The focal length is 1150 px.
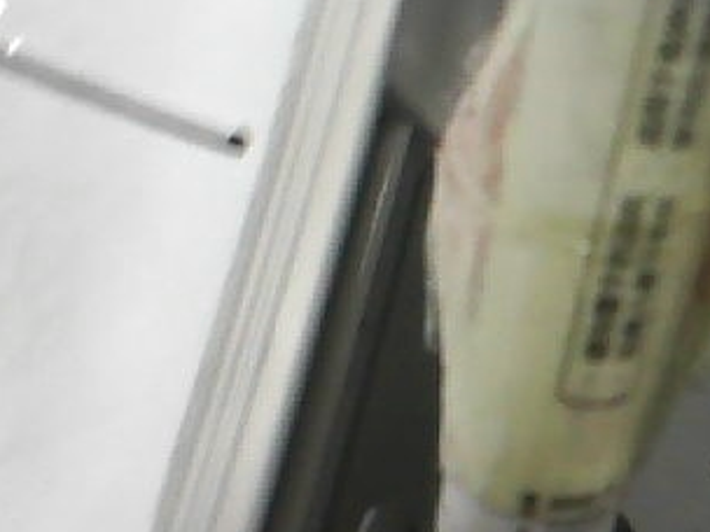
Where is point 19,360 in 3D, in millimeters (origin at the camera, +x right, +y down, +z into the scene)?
(-59, 17, 217)

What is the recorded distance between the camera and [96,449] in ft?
0.728

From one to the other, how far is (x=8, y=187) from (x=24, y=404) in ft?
0.128

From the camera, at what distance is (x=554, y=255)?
0.242ft

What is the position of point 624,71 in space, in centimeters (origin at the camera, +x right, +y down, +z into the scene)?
(1.6, -1.2, 6.7)

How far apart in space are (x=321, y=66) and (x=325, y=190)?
26 mm

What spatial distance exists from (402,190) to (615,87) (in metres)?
0.315

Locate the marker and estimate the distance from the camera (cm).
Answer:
[650, 220], 7.2 cm

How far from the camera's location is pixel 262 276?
236mm

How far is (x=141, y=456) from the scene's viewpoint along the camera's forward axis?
22.6 cm

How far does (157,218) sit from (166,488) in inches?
2.05

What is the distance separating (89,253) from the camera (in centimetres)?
22.3

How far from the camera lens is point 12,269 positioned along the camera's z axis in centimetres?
21.7

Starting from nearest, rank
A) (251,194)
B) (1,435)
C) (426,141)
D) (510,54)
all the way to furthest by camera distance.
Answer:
(510,54) → (1,435) → (251,194) → (426,141)

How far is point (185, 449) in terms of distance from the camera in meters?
0.229

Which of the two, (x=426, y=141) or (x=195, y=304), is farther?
(x=426, y=141)

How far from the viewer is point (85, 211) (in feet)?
0.732

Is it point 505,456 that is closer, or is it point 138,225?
point 505,456
